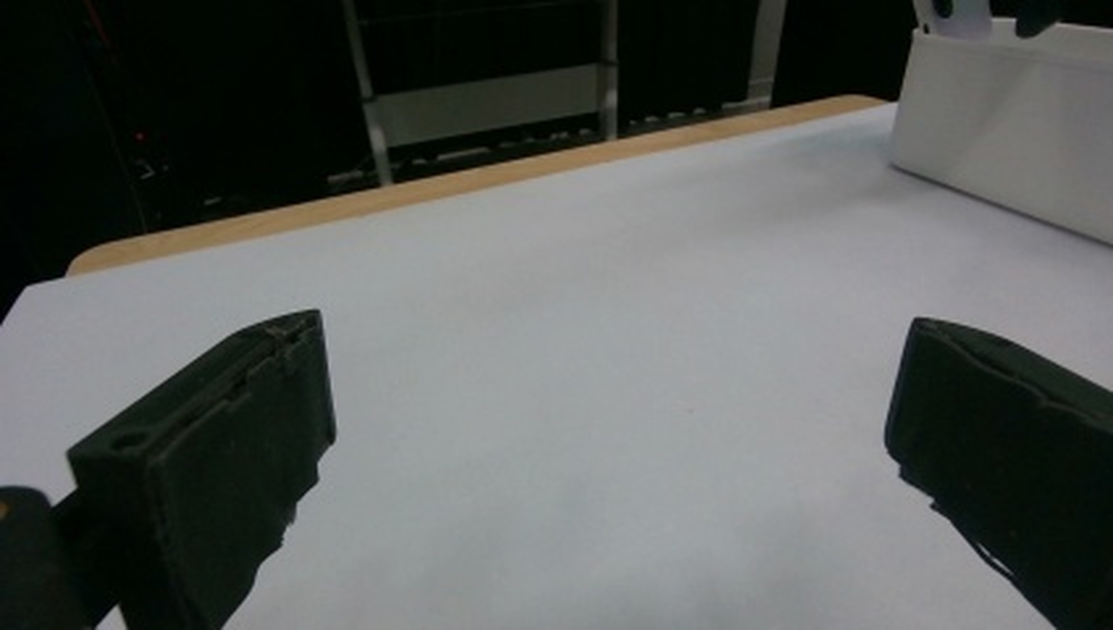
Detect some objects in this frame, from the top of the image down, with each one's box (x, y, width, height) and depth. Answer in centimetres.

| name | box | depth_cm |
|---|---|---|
| metal rack | [341, 0, 279, 186] | 169.3 |
| white plastic bin | [892, 18, 221, 224] | 35.0 |

